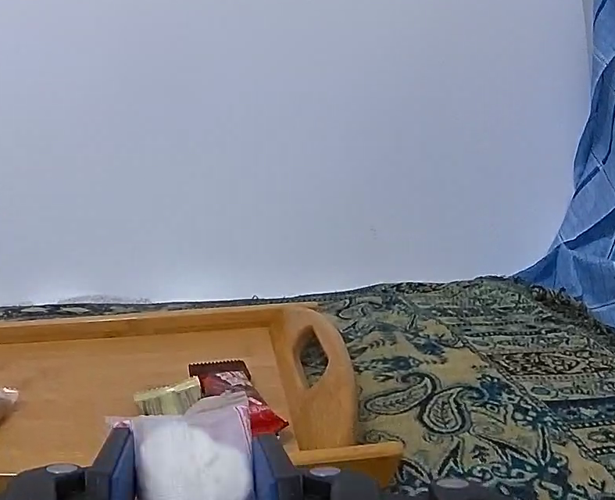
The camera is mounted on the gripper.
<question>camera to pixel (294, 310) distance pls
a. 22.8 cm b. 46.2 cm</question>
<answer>b.</answer>
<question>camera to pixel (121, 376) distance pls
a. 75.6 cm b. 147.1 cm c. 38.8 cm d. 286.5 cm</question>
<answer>c.</answer>
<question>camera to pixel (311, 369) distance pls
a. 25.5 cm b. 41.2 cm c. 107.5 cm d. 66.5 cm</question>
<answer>b.</answer>
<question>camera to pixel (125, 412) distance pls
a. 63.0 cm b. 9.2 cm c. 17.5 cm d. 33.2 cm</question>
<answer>d.</answer>
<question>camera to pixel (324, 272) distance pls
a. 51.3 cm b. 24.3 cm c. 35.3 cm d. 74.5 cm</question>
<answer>d.</answer>
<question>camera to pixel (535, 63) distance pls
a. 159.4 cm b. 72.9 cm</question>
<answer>b.</answer>
